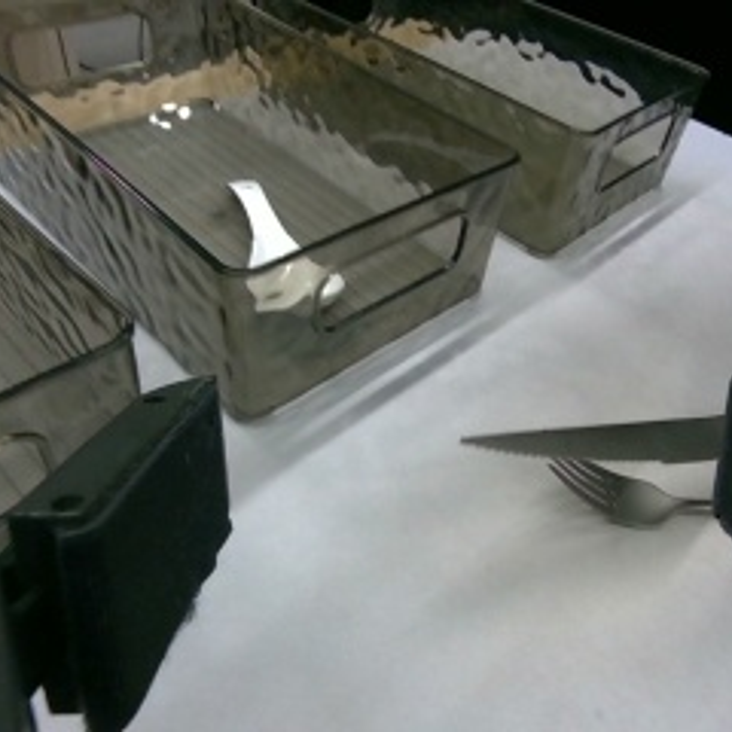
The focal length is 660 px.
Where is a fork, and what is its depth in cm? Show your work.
Pixel: (629, 498)
Endpoints: (618, 523), (633, 476)
Apparent span = √((633 − 618)² + (523 − 476)²) = 49 px
True span ≈ 2.0 cm
Depth = focal length × true span ÷ apparent span = 660 × 2.0 ÷ 49 = 26.9 cm
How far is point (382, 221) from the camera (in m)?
0.242
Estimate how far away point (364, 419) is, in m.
0.273
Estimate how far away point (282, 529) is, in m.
0.232
